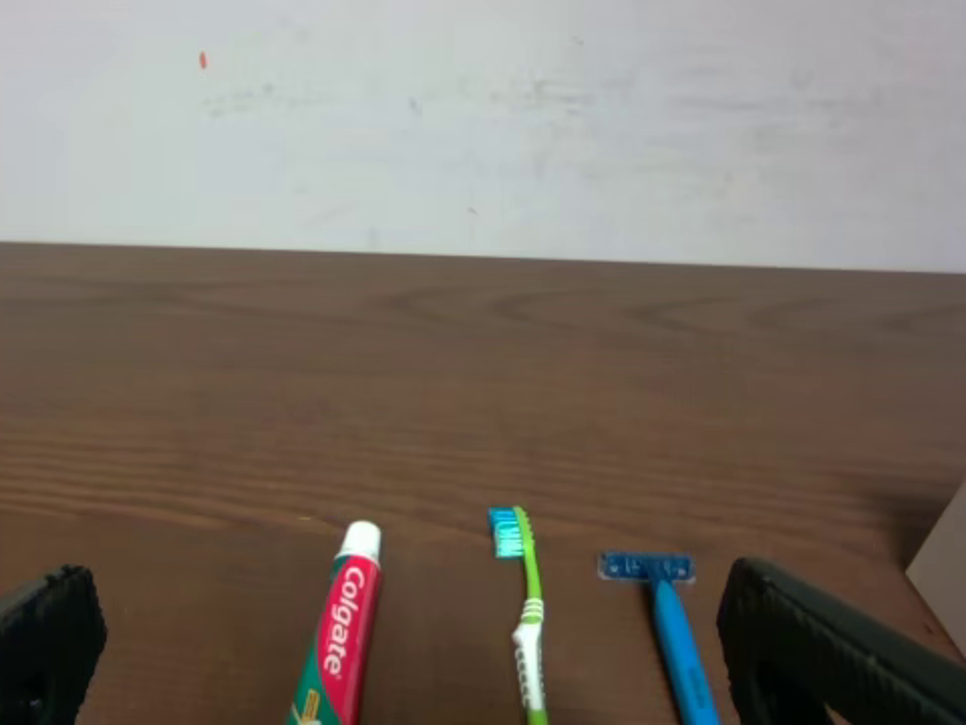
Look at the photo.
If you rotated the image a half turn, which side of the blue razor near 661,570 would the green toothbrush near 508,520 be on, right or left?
right
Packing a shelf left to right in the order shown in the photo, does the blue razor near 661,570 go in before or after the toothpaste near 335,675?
after
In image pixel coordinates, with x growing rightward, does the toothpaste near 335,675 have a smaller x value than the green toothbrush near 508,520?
yes
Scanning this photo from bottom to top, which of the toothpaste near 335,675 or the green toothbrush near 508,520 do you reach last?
the green toothbrush
